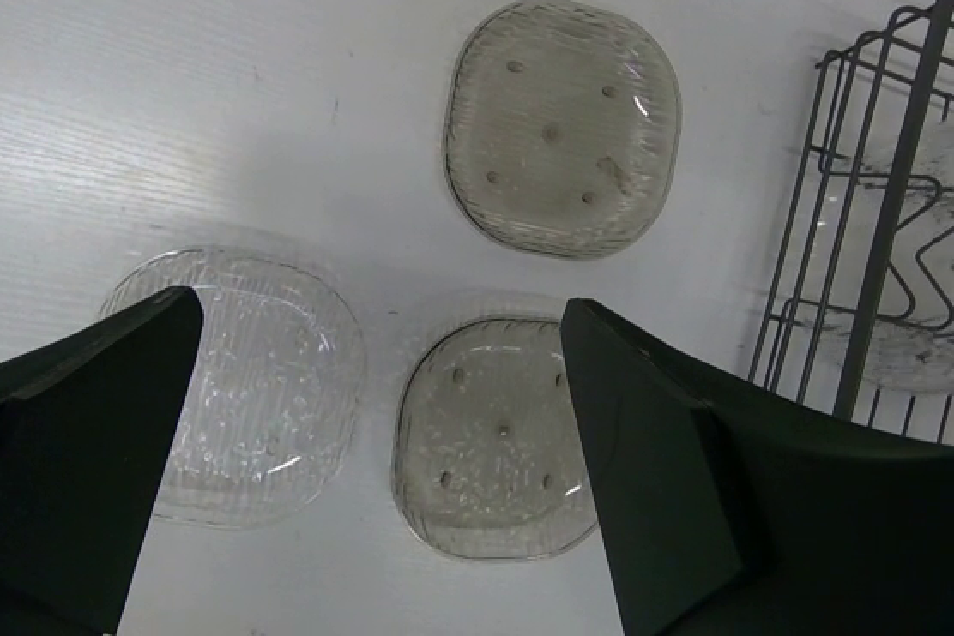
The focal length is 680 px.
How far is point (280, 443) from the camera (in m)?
0.370
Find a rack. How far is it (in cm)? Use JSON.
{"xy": [887, 83], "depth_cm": 44.9}
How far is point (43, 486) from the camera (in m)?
0.088
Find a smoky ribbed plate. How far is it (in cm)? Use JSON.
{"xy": [563, 114], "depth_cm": 39.9}
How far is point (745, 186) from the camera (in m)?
0.430
